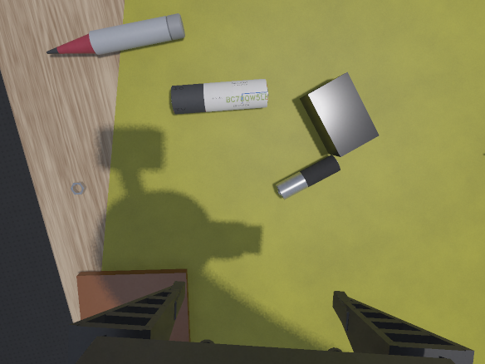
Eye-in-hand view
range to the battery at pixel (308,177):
0.252 m
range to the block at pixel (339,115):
0.230 m
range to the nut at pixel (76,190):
0.261 m
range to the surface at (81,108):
0.253 m
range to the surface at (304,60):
0.251 m
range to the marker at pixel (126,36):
0.228 m
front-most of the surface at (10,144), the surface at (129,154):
The surface at (129,154)
